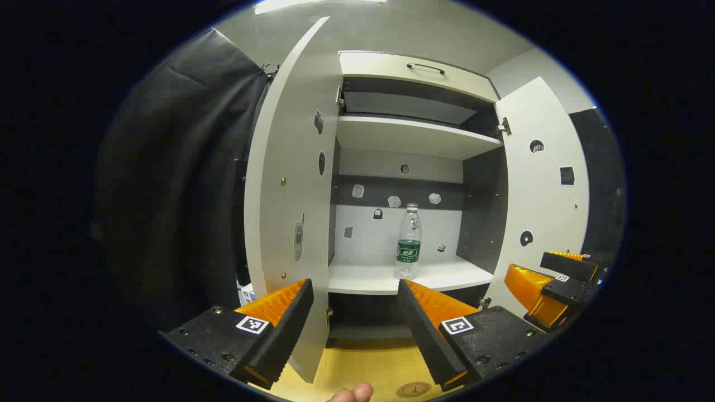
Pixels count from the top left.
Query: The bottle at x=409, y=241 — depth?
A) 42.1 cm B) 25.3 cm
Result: A) 42.1 cm
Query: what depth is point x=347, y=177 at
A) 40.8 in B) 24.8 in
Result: B) 24.8 in
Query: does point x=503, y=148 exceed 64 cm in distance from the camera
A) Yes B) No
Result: B) No
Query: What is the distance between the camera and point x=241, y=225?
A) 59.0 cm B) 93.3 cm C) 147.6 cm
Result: A) 59.0 cm
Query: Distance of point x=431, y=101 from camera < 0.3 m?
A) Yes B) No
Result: B) No
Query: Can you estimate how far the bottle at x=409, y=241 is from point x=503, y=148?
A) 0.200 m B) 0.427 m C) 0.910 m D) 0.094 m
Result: B) 0.427 m
